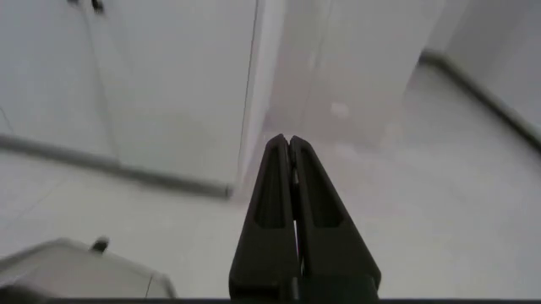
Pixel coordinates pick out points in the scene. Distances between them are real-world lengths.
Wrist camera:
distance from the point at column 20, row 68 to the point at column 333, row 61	103.7 centimetres
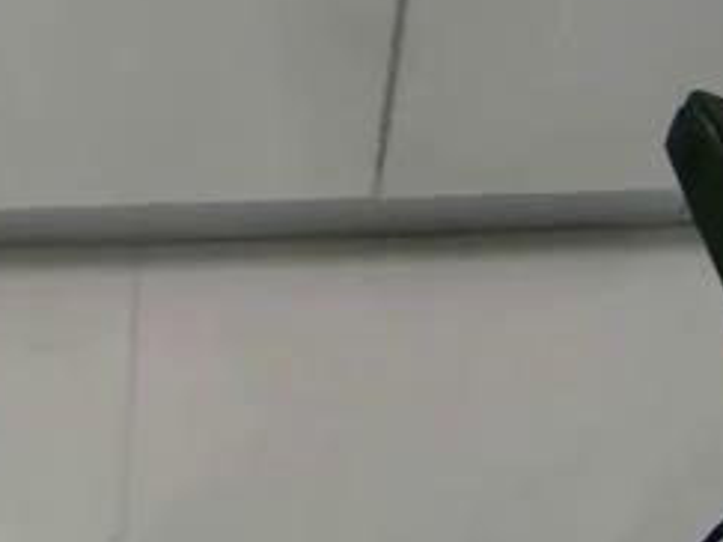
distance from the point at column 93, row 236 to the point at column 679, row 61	51.9 centimetres
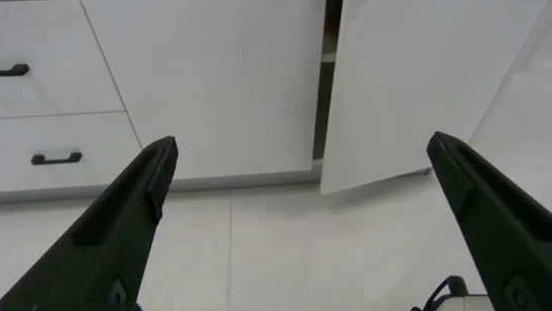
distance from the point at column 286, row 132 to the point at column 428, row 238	43.3 centimetres
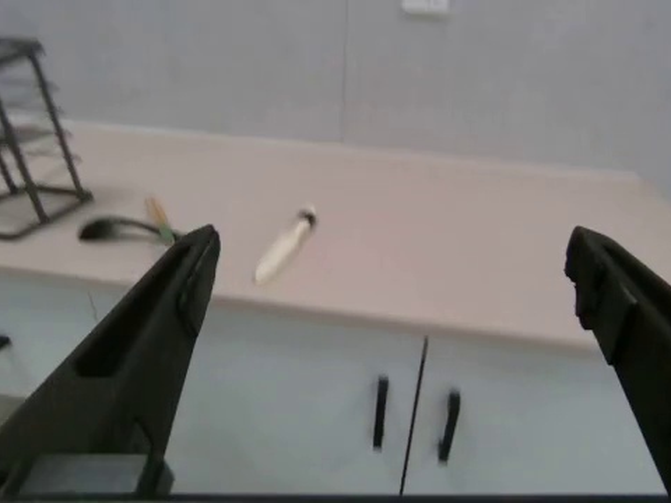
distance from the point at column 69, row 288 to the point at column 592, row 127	92.5 centimetres
